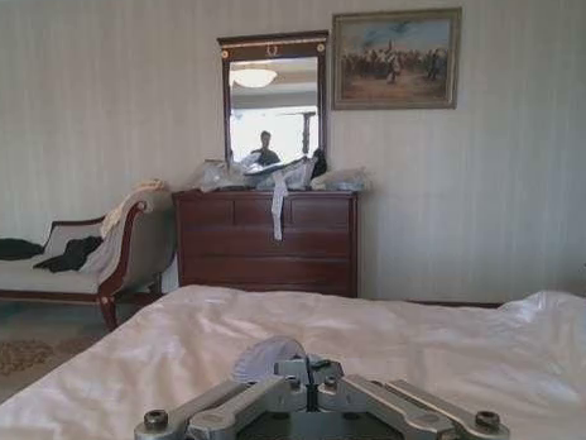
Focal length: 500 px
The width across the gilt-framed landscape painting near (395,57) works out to 796 mm.
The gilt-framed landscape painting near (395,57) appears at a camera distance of 3227 mm.
